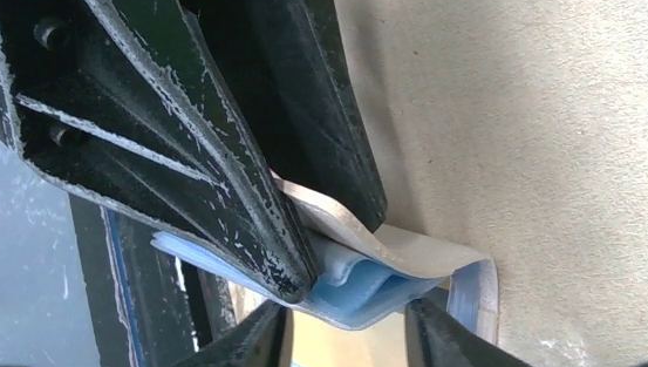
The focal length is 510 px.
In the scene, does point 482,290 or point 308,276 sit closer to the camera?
point 308,276

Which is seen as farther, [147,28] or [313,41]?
[313,41]

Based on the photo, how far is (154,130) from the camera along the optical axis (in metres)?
0.12

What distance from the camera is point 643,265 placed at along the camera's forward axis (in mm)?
139

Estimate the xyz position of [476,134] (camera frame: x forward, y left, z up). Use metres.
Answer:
(0.172, -0.052, 0.017)

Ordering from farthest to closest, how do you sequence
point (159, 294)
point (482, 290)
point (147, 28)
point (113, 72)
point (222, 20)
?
point (159, 294) > point (482, 290) > point (222, 20) > point (113, 72) > point (147, 28)

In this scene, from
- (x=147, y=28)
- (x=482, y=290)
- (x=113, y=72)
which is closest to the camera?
(x=147, y=28)

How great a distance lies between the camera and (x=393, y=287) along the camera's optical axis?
0.13 metres

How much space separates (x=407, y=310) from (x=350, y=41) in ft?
0.38

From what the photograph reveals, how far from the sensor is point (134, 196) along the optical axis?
133mm

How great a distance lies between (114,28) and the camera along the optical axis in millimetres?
93

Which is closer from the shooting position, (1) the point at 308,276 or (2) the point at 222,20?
(1) the point at 308,276

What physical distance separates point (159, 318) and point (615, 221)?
0.25m

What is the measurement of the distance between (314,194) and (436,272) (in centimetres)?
4.6

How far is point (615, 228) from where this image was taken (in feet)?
0.47

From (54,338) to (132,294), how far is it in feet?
0.42

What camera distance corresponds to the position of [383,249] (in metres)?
0.13

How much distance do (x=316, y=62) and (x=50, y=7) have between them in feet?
0.20

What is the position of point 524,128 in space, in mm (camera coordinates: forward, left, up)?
(161, -65, 18)

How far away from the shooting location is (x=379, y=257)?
0.415 feet

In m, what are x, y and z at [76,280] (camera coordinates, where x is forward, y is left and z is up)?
(0.369, 0.175, -0.069)

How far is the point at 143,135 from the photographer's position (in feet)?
0.39

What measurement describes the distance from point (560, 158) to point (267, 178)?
94mm
